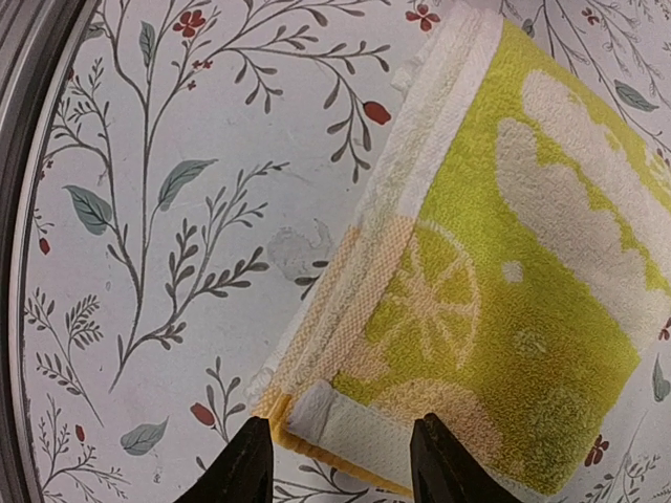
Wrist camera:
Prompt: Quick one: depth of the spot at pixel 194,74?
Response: ~129 millimetres.

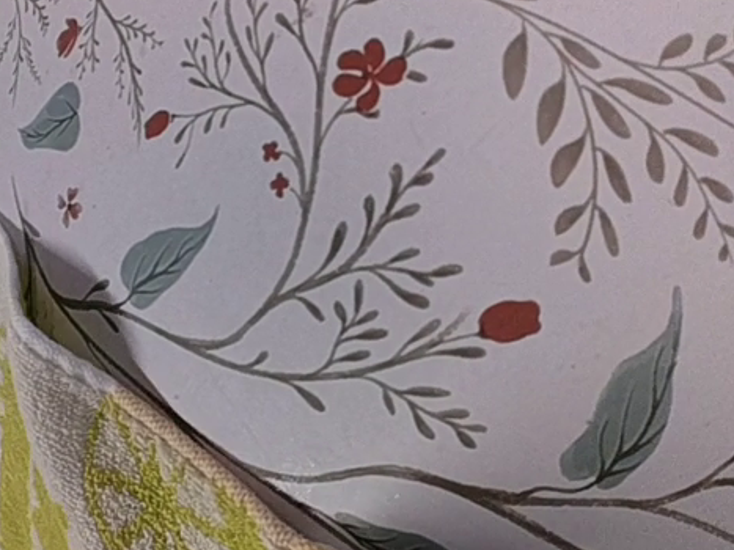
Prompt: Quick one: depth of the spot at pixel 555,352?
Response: ~78 millimetres.

